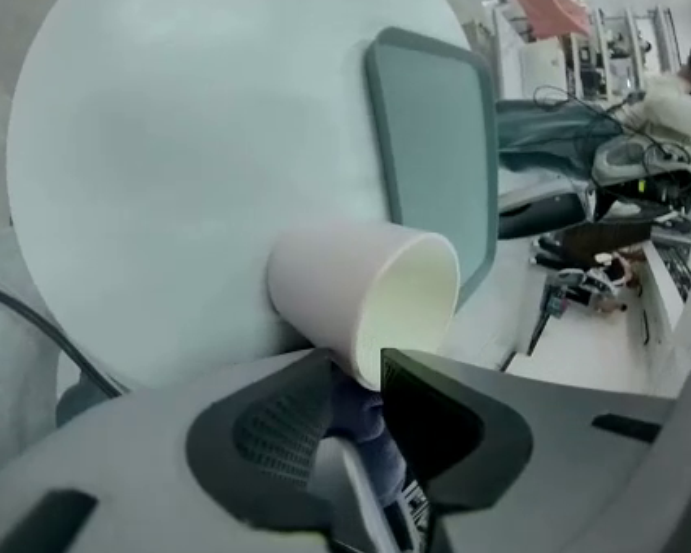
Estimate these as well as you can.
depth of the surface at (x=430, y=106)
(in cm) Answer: 20.4 cm
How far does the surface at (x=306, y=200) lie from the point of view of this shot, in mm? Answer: 161 mm
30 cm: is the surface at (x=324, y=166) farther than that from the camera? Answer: No
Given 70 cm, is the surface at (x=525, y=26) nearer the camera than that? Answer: No
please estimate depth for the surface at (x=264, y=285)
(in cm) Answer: 16.2 cm
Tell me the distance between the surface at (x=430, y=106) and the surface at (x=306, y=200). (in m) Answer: 0.171 m
